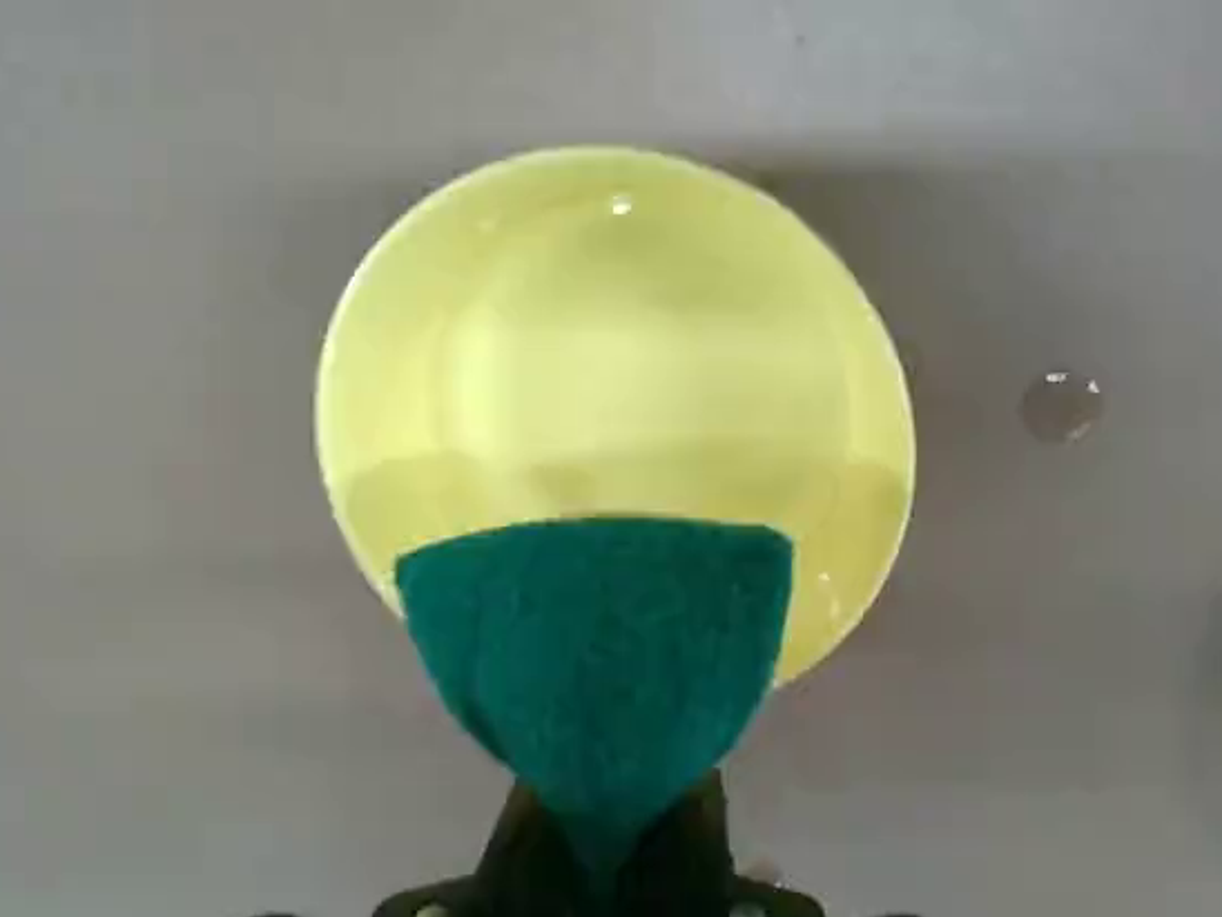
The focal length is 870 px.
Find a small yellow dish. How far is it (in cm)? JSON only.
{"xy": [618, 335], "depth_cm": 19.8}
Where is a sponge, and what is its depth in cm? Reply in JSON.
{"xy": [594, 657], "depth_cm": 13.2}
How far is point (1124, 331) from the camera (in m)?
0.19
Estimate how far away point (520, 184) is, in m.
0.15
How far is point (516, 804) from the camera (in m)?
0.13
